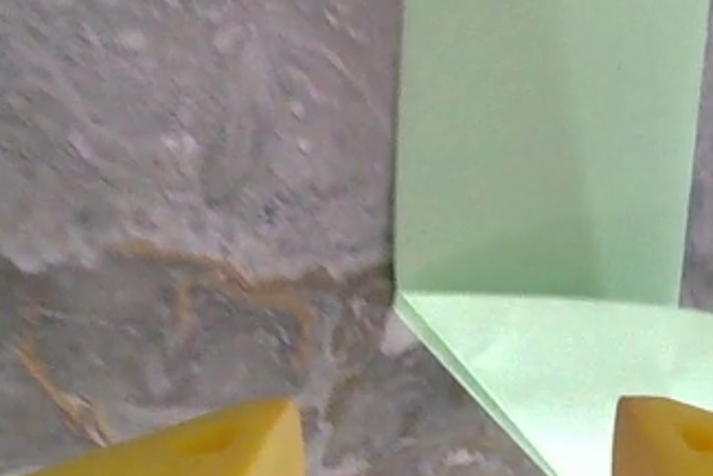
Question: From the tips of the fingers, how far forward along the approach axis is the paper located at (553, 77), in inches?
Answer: ~4.4in

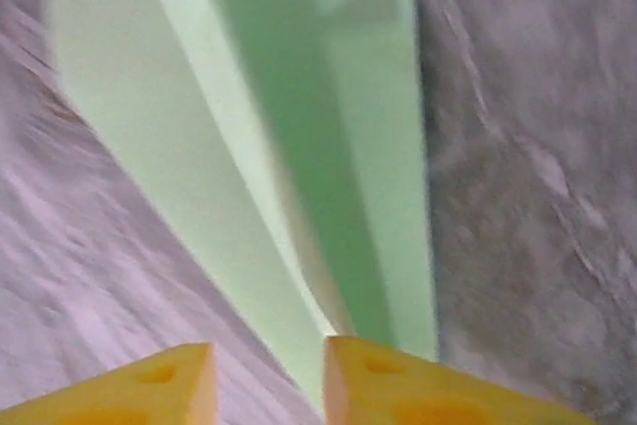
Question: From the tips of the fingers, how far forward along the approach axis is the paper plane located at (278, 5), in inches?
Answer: ~1.6in

